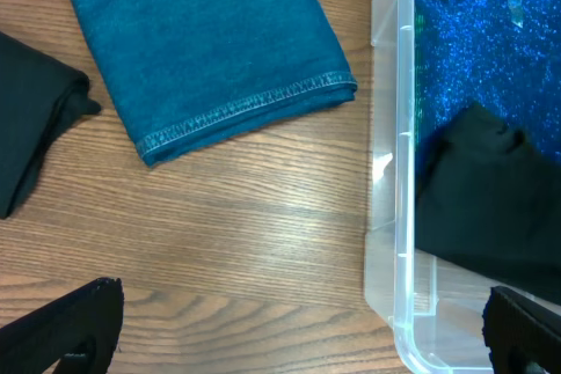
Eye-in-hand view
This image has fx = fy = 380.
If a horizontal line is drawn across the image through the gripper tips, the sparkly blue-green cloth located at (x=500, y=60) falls above it.
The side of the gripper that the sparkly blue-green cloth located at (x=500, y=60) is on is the right.
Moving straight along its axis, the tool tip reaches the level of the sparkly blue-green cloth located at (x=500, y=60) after 33 cm.
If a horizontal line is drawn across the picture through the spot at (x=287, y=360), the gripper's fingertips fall above it.
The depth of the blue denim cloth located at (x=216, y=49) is 33 cm.
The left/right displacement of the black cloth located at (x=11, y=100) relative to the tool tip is 24 cm to the left.
